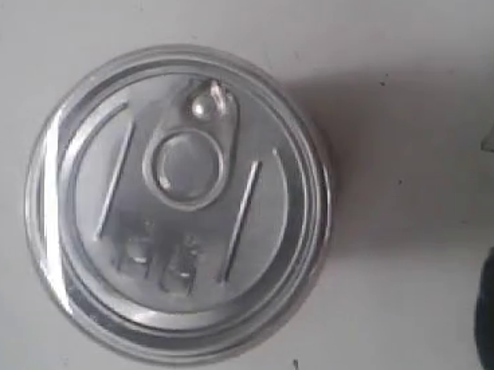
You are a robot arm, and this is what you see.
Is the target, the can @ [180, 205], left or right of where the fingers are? Relative to the gripper, the can @ [180, 205] is on the left.
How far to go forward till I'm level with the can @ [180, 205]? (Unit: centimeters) The approach depth from the fingertips to the can @ [180, 205] is about 3.9cm.
